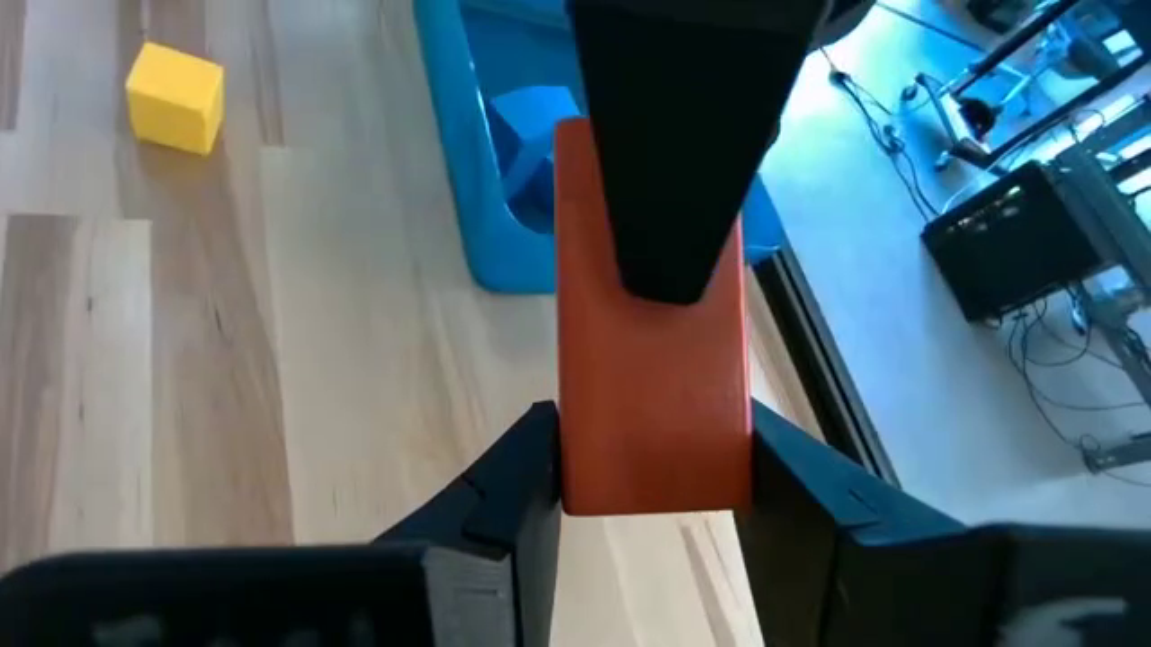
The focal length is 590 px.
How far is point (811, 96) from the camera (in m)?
2.623
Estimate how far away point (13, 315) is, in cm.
20.9
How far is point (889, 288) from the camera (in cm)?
219.9
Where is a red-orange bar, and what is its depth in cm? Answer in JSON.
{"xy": [653, 356], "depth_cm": 8.8}
